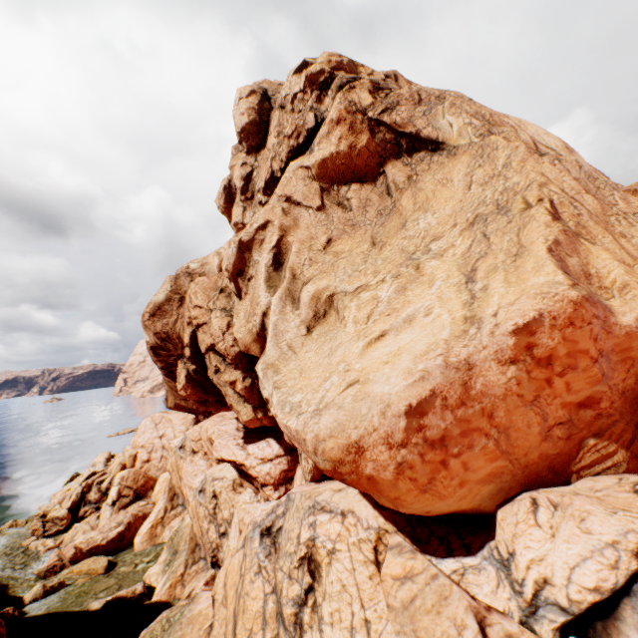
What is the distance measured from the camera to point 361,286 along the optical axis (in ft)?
33.5

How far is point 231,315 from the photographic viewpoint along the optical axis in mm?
15281

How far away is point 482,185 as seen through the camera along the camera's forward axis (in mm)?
12031

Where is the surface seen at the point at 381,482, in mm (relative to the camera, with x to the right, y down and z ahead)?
(1381, 3635, 7070)

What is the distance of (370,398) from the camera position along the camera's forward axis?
23.7 feet

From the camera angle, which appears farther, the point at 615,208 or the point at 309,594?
the point at 615,208

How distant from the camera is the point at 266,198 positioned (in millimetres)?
17203

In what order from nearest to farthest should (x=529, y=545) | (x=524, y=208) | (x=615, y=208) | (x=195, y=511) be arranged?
(x=529, y=545) → (x=524, y=208) → (x=615, y=208) → (x=195, y=511)

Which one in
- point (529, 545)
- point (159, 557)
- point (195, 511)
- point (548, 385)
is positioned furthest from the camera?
point (159, 557)

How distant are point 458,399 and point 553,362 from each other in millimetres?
2458

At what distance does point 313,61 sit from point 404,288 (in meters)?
16.5

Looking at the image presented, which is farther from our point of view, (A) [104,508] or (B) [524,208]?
(A) [104,508]

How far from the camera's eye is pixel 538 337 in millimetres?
7219

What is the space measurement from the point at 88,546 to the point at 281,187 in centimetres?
3503

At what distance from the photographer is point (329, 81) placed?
16.9 metres

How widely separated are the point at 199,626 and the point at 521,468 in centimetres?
1339

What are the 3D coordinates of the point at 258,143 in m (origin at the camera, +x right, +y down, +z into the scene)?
(-3.37, -9.82, 17.81)

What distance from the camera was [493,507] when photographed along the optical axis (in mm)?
8445

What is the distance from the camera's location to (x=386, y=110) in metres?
15.6

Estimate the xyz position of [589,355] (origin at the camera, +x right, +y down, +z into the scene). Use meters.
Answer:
(6.48, 0.87, 7.64)

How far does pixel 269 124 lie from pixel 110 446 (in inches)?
2946

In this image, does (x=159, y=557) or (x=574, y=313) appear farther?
(x=159, y=557)

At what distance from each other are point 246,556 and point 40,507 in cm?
3739
